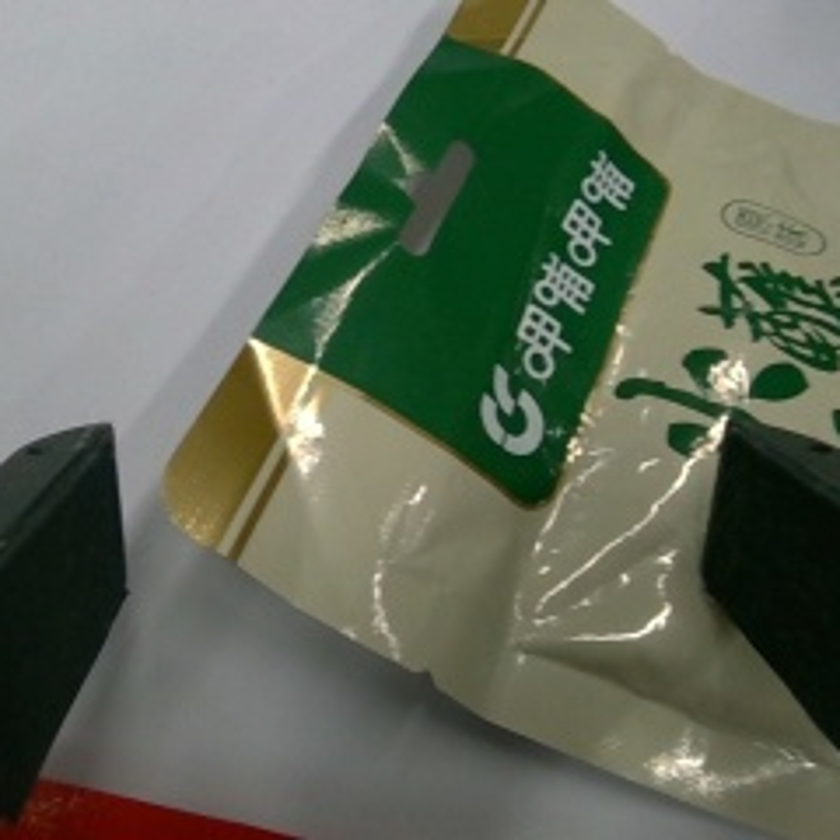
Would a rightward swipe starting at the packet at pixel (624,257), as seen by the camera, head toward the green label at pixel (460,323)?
No.
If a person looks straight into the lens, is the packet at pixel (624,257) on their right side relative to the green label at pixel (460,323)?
No.
